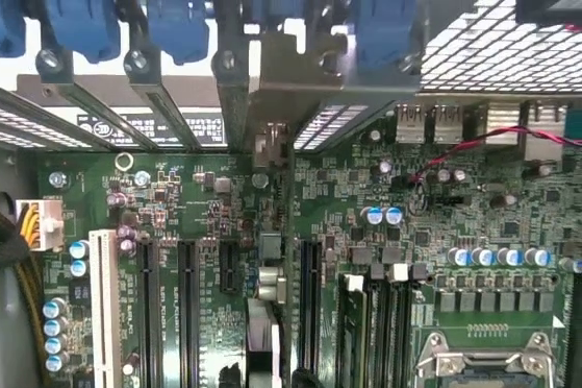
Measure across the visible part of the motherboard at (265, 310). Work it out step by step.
Actual span ≈ 27.0 cm
Edges: (50, 325), (572, 289)
Apparent span = √((572 - 50)² + (325 - 289)²) = 523 px
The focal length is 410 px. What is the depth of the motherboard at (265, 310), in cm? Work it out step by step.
Distance = focal length × actual span / apparent span = 410 × 27.0 / 523 = 21.2 cm
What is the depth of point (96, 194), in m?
0.203
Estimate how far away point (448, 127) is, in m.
0.187
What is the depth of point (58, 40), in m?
0.084
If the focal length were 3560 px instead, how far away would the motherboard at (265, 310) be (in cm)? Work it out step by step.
Distance = focal length × actual span / apparent span = 3560 × 27.0 / 523 = 183.8 cm
